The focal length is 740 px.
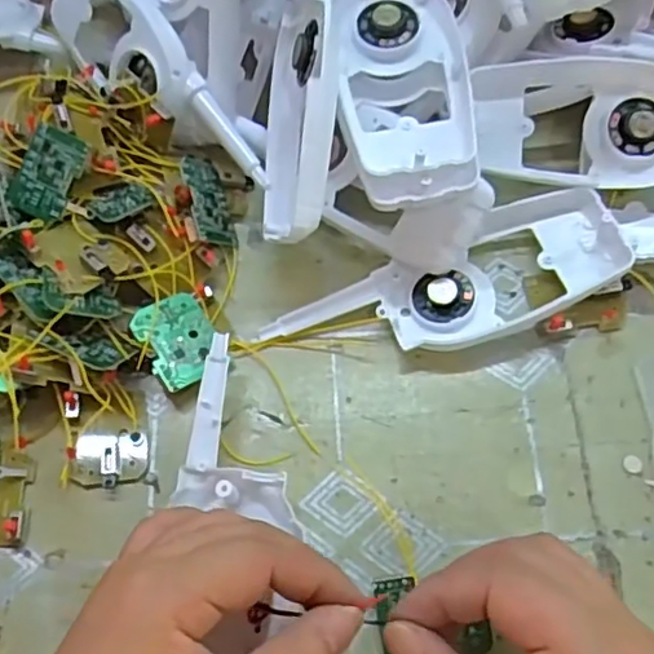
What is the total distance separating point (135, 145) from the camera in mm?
369

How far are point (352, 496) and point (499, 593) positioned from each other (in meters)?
0.107

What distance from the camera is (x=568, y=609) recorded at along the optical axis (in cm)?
20.9

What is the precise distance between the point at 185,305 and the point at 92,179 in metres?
0.076

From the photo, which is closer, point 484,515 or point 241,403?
point 484,515

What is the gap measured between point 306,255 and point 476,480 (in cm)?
13.7

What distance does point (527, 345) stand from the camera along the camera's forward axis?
341mm

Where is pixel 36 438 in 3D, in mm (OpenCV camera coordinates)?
(-130, 50, 329)

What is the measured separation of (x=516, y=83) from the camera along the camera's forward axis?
360 mm

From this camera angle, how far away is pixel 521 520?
0.998ft

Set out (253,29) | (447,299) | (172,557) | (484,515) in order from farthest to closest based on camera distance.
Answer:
(253,29)
(447,299)
(484,515)
(172,557)

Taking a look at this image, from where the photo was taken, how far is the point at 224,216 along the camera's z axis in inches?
14.43

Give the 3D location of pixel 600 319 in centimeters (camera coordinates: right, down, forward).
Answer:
(12.6, -0.3, 34.2)

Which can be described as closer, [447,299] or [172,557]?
[172,557]

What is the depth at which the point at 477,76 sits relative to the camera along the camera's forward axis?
35.5 centimetres

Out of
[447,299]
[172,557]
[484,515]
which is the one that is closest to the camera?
[172,557]

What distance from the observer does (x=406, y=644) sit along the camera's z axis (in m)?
0.228

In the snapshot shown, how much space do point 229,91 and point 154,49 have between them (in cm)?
4.1

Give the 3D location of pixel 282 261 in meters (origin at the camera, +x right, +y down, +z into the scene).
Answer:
(-0.022, -0.033, 0.370)

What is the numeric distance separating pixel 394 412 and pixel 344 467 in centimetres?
3.4

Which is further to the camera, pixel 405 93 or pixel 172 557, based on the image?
pixel 405 93

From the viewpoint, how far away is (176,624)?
21.0cm

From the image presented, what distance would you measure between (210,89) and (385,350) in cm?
15.6
